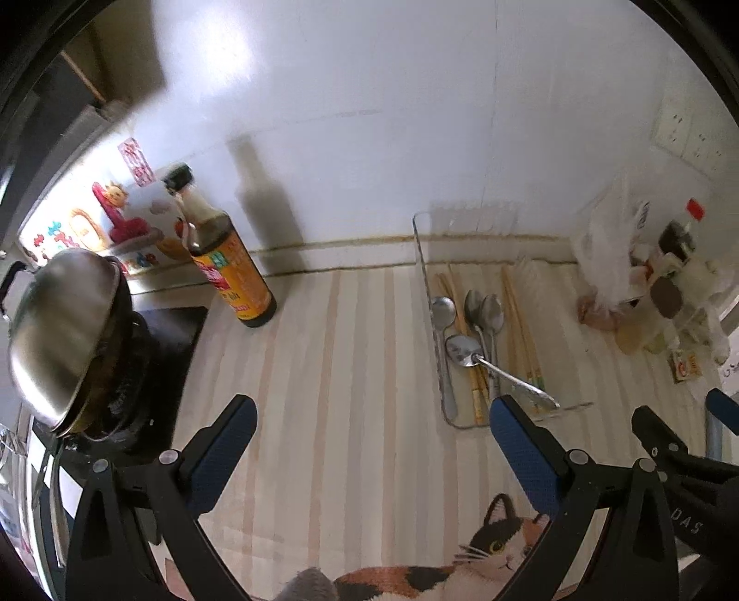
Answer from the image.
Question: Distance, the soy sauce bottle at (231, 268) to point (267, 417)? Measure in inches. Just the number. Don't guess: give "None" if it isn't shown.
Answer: 6.9

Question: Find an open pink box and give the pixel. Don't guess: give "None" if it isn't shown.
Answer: None

